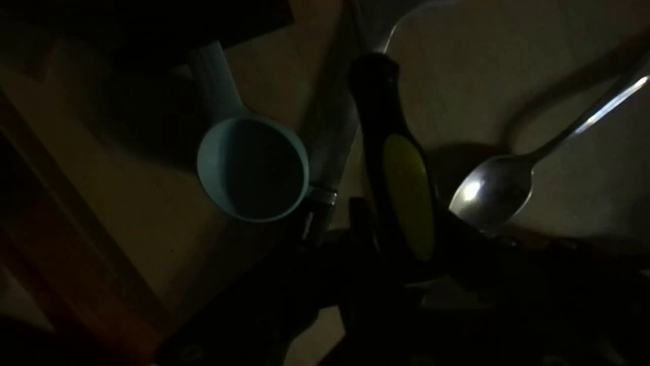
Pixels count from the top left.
- Using depth, how far is the surface at (108, 128) from the yellow screwdriver at (408, 188)? I need it in centimeters.
= 23.5
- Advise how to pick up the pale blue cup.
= Grip it by its straight handle and lift it gently, clear of the things beside it.
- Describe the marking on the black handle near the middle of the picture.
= A yellow oval-shaped inset
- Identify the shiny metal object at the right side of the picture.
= It is a metal spoon.
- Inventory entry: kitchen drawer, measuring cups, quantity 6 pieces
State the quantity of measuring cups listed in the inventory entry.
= 6 pieces
- Which is farther out, the yellow screwdriver at (408, 188) or the surface at (108, 128)?
= surface at (108, 128)
